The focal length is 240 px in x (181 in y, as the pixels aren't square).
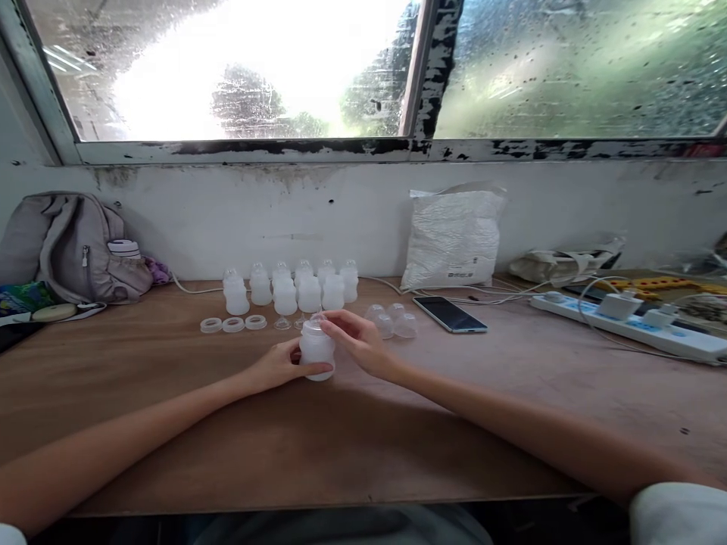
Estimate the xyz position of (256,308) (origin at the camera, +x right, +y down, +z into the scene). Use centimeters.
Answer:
(-24.5, 11.3, 51.4)

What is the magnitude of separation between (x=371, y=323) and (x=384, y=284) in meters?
0.41

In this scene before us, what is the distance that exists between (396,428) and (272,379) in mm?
155

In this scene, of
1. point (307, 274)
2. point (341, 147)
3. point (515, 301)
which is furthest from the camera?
point (515, 301)

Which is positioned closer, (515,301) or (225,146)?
(225,146)

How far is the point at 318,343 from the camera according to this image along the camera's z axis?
1.023 ft

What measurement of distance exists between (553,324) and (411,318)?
0.30 meters

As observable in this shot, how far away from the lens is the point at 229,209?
588 mm

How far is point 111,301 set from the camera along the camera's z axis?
1.530 feet

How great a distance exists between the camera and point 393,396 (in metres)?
0.34

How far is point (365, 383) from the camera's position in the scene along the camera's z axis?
351 millimetres

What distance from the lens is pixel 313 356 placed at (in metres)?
0.32

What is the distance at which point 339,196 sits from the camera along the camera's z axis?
0.65 m

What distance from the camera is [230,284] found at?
17.75 inches

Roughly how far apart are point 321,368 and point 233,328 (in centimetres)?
23.2

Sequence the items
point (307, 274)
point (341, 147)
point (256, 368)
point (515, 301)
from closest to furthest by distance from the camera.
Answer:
point (256, 368), point (307, 274), point (341, 147), point (515, 301)

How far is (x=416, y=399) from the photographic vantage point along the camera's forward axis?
337mm

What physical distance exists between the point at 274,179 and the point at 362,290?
459 mm

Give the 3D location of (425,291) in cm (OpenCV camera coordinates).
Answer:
(15.3, 6.6, 70.3)

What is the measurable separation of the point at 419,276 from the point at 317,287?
0.30 meters

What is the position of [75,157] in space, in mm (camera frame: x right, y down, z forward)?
(-712, -388, 434)

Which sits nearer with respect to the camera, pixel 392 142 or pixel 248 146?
pixel 248 146
